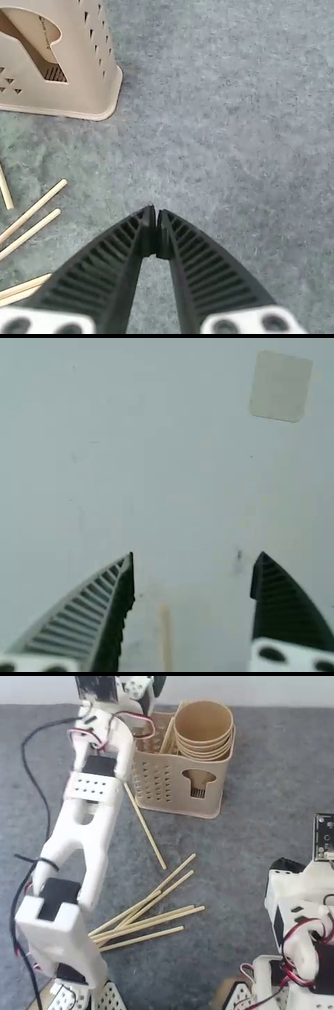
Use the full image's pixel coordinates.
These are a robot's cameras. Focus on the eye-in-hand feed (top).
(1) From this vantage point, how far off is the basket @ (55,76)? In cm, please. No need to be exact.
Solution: Approximately 27 centimetres
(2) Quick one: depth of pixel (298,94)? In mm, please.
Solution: Approximately 333 millimetres
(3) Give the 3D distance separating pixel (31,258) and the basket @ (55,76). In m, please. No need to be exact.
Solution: Approximately 0.16 metres
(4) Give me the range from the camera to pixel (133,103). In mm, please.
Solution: Approximately 330 millimetres
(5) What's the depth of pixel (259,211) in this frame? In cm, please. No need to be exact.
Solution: Approximately 29 centimetres
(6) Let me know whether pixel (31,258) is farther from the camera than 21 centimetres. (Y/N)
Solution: Y
